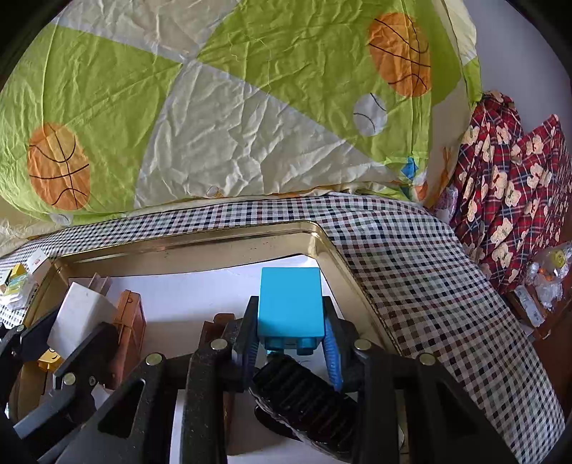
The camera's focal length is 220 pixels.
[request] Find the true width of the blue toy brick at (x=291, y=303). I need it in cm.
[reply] 3 cm
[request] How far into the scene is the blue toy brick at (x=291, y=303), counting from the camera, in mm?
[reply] 104 mm
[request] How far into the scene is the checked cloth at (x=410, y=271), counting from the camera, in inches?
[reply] 9 in
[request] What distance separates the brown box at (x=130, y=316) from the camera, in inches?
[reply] 4 in
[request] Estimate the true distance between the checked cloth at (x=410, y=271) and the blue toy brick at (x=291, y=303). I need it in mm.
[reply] 179 mm
